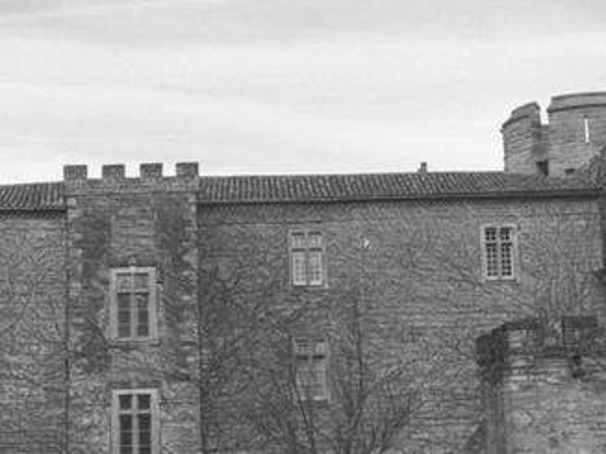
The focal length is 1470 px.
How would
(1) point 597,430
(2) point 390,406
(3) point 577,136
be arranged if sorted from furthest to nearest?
(3) point 577,136, (2) point 390,406, (1) point 597,430

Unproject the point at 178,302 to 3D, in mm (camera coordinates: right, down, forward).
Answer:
(-2961, 1810, 35001)

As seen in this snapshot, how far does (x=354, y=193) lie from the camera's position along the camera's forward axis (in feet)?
122

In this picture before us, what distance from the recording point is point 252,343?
36368 millimetres

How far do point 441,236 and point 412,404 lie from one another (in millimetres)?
4338

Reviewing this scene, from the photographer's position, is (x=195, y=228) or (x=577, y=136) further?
(x=577, y=136)

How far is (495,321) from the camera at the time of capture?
120 feet

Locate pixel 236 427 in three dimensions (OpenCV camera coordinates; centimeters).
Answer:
(-163, 488, 3593)

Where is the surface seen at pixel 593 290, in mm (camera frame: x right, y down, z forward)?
(7198, 1557, 36756)

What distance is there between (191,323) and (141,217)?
2.82 m

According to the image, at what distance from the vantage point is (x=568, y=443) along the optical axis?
22.8 m

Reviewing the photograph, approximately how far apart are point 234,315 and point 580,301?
8.55 metres

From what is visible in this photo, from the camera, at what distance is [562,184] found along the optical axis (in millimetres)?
37454

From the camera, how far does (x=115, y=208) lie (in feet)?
116

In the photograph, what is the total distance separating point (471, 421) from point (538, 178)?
6.72 metres

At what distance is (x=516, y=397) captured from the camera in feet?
75.2

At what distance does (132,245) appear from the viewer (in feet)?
115

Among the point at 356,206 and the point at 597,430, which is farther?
the point at 356,206

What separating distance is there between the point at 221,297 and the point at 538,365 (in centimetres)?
1477

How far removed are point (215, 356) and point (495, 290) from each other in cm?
714

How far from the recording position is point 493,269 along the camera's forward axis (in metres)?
37.0

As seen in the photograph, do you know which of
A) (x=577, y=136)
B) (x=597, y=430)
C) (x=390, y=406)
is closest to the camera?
(x=597, y=430)
